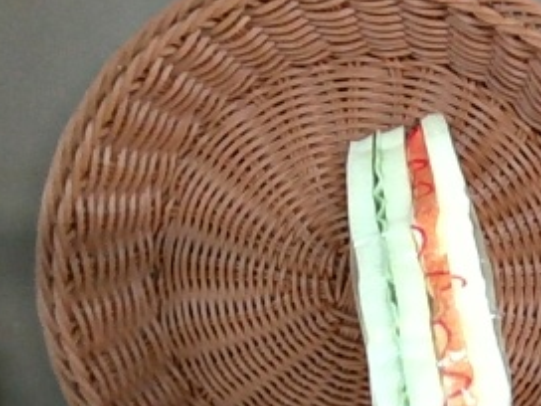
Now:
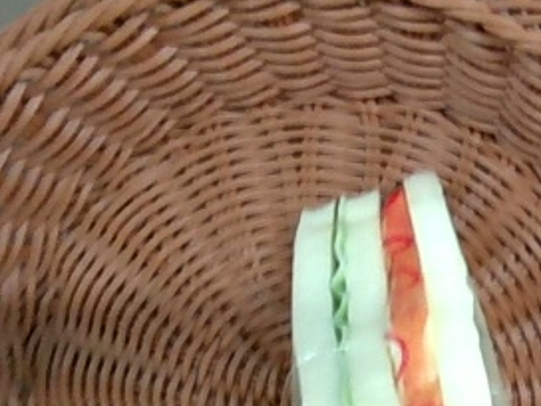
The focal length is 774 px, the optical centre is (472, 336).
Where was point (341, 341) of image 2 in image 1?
[382, 231]
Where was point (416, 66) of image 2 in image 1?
[428, 36]
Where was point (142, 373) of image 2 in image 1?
[239, 257]
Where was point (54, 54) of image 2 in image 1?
[183, 38]
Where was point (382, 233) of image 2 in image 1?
[407, 157]
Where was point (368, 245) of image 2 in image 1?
[398, 166]
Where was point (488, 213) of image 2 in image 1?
[481, 140]
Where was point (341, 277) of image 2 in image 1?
[380, 188]
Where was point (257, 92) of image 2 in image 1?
[315, 54]
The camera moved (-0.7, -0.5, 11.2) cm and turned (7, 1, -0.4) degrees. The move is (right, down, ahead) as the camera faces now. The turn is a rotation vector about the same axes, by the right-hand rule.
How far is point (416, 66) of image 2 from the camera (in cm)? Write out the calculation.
In image 1: (428, 36)
Lens distortion: small
With the camera's turn undone = (428, 36) rotated by (-7, -1, 0.4) degrees = (418, 140)
Parallax in y = 140 - 66 = 74 px
Pixels from centre = 140 - 336 = -196 px
Depth = (focal length · move down - pixels from centre · move ahead) / parallax = (774 · (-0.5) - (-196) · 11.2) / 74 = (-387 - (-2195.2)) / 74 = 1808.2 / 74 = 24.4 cm
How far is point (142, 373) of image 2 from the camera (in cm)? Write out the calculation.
In image 1: (239, 257)
Lens distortion: small
With the camera's turn undone = (239, 257) rotated by (-7, -1, 0.4) degrees = (226, 350)
Parallax in x = 226 - 142 = 84 px
Pixels from centre = 226 - 472 = -246 px
Depth = (focal length · move right - pixels from centre · move ahead) / parallax = (774 · (-0.7) - (-246) · 11.2) / 84 = (-541.8 - (-2755.2)) / 84 = 2213.4 / 84 = 26.4 cm
